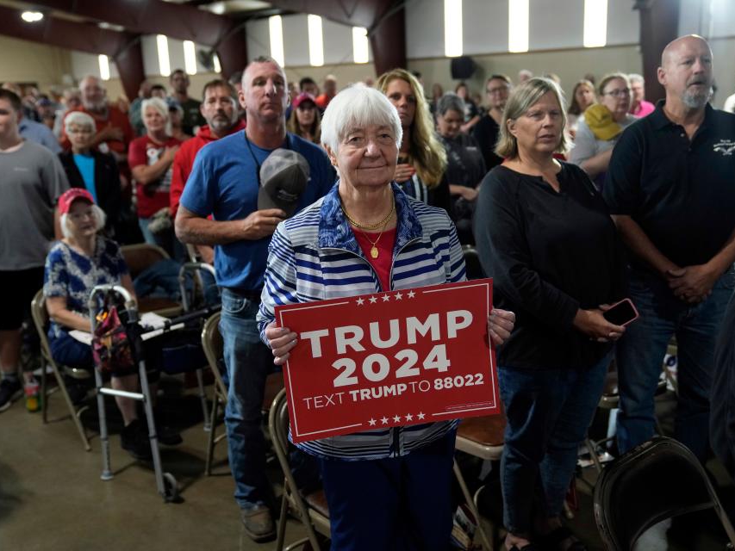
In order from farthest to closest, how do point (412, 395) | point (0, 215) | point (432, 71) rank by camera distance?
point (432, 71) > point (0, 215) > point (412, 395)

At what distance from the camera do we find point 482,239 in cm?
223

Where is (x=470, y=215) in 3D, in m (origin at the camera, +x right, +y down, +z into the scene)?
(0.64, -0.37, 4.08)

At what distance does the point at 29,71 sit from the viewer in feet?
83.9

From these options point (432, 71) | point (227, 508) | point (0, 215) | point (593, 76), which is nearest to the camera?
point (227, 508)

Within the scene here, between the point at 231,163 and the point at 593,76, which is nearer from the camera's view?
the point at 231,163

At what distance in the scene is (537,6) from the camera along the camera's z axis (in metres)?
14.5

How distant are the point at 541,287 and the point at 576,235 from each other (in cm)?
20

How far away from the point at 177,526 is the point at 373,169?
2071 mm

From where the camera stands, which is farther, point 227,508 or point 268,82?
point 227,508

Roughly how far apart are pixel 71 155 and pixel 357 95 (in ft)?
12.9

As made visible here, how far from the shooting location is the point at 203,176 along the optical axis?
2470 millimetres

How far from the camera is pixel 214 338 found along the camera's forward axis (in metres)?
2.87

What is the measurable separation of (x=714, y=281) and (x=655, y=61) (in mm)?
9979

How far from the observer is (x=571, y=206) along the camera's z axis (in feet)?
7.10

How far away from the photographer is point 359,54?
1788cm

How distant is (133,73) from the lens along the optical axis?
2293cm

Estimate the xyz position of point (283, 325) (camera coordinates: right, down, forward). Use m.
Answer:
(-0.18, 0.11, 1.46)

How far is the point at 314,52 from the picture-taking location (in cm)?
1890

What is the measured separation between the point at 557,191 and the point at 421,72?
1518 cm

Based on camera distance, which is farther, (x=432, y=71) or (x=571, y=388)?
(x=432, y=71)

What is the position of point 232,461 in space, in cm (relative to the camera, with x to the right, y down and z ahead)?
(-56, 77, 271)

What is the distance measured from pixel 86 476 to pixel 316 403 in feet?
7.73
